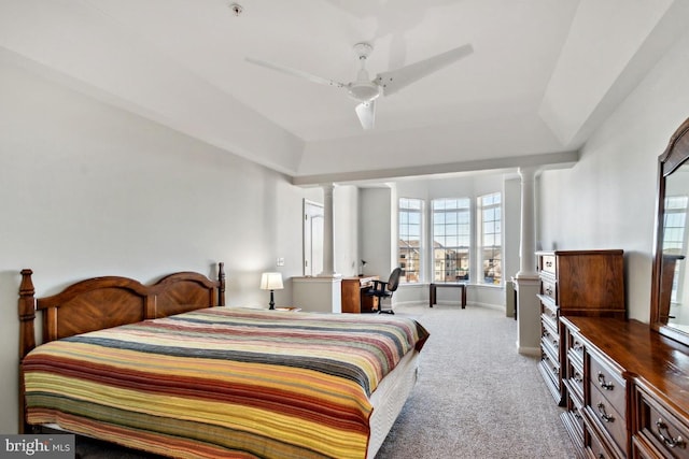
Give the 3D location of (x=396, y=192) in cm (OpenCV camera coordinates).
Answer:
(123, -86, 866)

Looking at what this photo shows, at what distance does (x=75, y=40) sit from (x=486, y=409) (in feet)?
13.0

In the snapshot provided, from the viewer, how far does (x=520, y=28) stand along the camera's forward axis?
8.25 feet

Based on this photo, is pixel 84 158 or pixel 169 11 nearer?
pixel 169 11

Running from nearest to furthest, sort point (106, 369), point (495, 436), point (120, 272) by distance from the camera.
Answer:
point (106, 369) → point (495, 436) → point (120, 272)

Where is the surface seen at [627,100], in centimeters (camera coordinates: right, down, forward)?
(212, -97, 276)

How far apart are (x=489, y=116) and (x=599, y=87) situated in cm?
149

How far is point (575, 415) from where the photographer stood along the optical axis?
2449 mm

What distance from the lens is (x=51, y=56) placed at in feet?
7.69

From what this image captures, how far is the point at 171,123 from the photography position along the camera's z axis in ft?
11.2

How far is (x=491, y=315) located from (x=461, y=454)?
17.2 feet

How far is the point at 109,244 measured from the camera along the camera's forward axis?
9.78 ft

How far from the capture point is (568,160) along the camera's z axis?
4328 millimetres

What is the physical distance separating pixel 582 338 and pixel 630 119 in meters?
1.72

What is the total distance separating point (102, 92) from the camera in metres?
2.78

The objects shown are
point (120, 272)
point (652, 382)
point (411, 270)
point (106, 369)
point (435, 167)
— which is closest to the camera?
point (652, 382)

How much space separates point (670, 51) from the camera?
2080mm

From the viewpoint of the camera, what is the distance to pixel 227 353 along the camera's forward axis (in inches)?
80.3

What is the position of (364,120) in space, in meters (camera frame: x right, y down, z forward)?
(0.16, -0.87, 2.95)

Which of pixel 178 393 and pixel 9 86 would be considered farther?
pixel 9 86

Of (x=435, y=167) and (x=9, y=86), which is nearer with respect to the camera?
(x=9, y=86)

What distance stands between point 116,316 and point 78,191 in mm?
1021

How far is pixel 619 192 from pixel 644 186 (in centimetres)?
45
